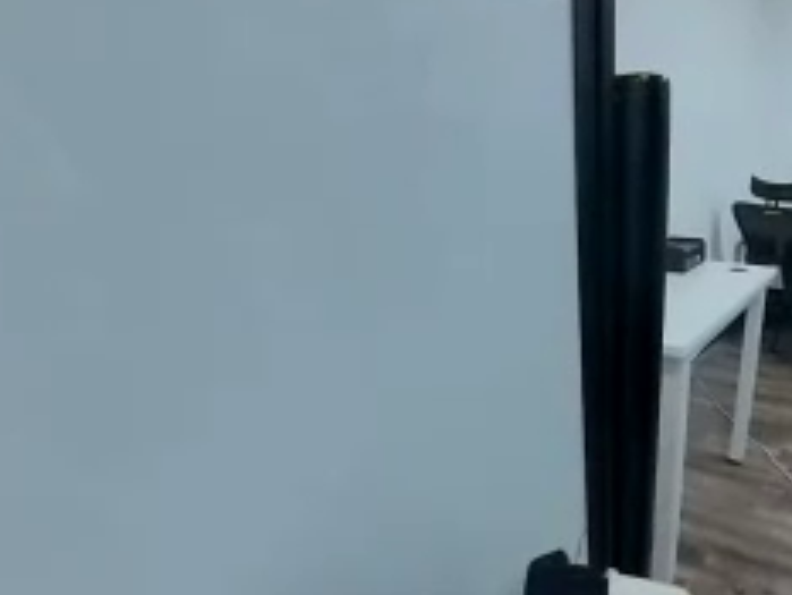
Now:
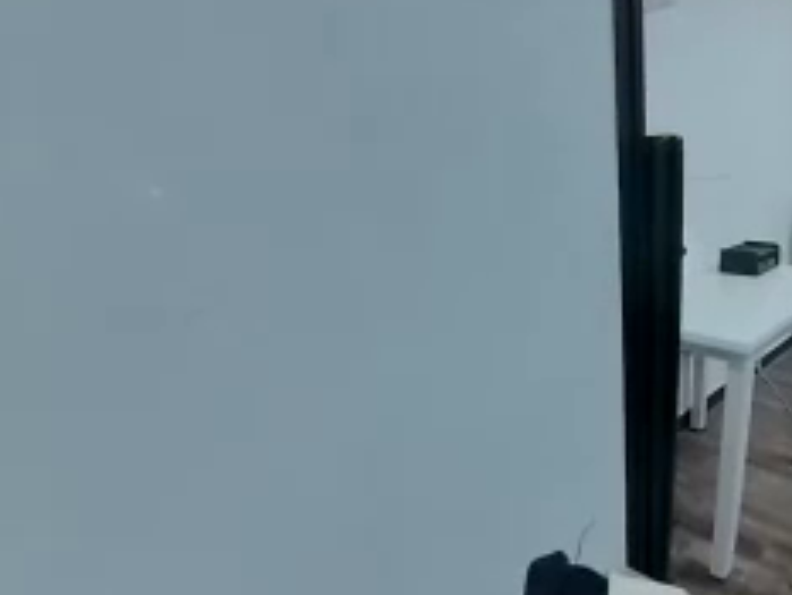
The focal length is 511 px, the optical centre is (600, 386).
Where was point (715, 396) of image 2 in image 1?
hidden
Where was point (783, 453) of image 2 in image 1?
[716, 452]
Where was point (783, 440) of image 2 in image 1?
[715, 438]
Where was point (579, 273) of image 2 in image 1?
[517, 295]
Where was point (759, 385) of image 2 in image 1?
[692, 384]
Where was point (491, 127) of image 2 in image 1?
[340, 8]
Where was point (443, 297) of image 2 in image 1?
[239, 373]
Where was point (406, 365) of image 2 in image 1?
[173, 530]
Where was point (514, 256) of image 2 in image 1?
[396, 272]
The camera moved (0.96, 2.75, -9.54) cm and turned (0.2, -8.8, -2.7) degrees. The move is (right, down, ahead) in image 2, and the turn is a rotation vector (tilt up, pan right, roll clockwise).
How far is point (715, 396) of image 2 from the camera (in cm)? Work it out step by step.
In image 1: hidden, so can't triangulate
Estimated depth ≈ 241.6 cm
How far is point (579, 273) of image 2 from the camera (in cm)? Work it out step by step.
In image 1: (517, 295)
Lens distortion: small
Without the rotation = (517, 295) rotated by (-0.2, 8.8, 2.7) degrees = (600, 296)
Parallax in y = 296 − 273 = 23 px
Pixels from centre = 296 − 386 = -90 px
Depth = (focal length × move down − pixels from centre × move ahead) / parallax = (511 × 2.75 − (-90) × (-9.54)) / 23 = (1405.25 − 858.6) / 23 = 546.65 / 23 = 23.8 cm
